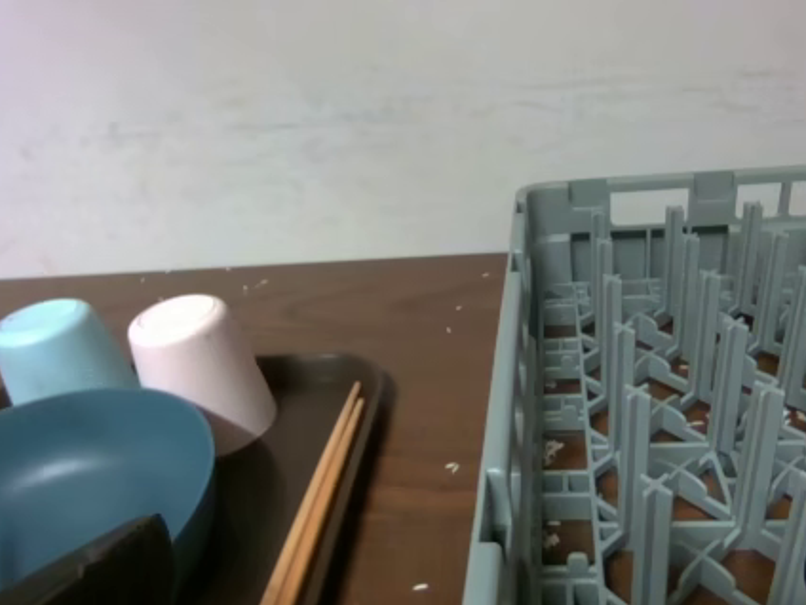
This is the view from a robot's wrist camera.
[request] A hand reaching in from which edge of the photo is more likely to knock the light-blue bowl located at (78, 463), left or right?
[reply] left
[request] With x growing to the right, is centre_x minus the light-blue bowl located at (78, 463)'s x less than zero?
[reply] no
